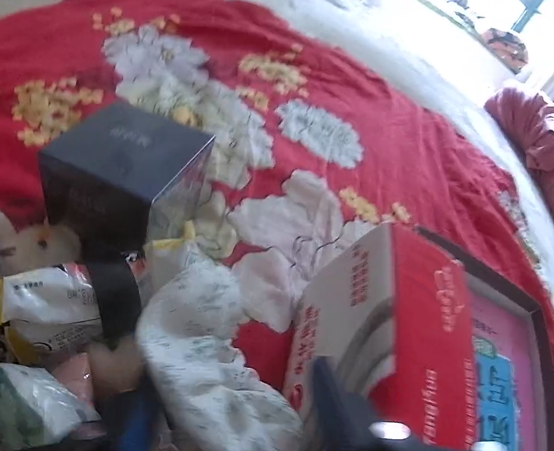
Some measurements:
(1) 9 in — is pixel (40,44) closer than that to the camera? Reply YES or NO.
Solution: NO
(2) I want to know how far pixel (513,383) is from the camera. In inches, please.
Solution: 10.5 in
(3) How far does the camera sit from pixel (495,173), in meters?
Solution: 0.571 m
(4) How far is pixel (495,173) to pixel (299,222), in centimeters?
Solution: 51.9 cm
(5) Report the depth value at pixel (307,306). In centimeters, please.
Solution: 20.0 cm
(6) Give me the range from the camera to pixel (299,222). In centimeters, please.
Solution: 26.2 cm
